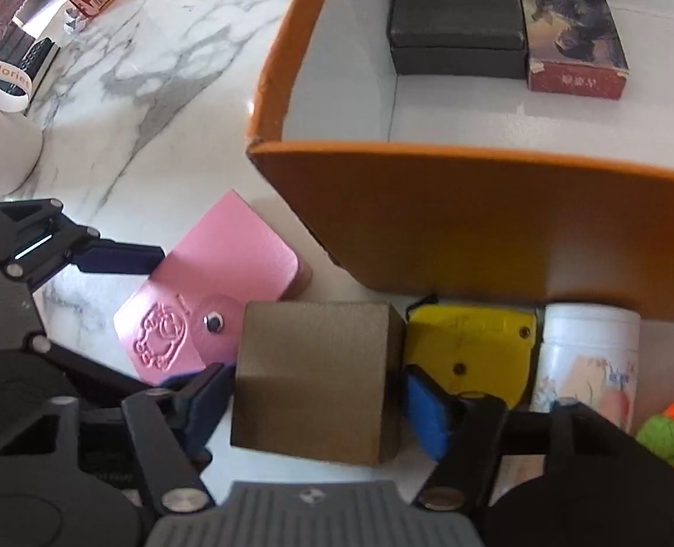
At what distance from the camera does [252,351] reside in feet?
0.455

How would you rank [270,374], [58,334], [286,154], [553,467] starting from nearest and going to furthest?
[553,467] → [286,154] → [270,374] → [58,334]

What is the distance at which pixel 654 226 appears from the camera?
95 millimetres

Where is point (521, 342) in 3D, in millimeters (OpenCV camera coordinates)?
(75, 28, 165)

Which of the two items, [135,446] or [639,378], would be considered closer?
[135,446]

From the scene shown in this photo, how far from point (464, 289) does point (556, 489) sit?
126mm

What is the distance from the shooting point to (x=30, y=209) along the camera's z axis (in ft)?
0.552

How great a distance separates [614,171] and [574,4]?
0.661ft

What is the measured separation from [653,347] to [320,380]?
153 mm

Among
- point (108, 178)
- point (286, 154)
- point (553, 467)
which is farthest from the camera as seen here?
point (108, 178)

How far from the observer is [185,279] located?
0.215 m

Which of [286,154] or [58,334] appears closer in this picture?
[286,154]

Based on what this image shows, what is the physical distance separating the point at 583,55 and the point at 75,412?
0.264m

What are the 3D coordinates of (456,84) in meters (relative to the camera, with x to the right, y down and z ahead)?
(0.070, -0.109, 0.231)

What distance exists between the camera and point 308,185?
11.7cm

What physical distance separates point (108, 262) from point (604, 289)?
0.735ft

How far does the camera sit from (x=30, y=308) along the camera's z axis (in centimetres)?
12.9

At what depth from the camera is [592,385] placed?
5.70 inches

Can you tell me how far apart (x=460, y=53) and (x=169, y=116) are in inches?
8.44

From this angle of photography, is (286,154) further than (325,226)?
No

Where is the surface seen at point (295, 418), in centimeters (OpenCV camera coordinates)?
(-1.2, 4.4, 12.8)

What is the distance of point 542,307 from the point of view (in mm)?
178

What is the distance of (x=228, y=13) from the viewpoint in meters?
0.326
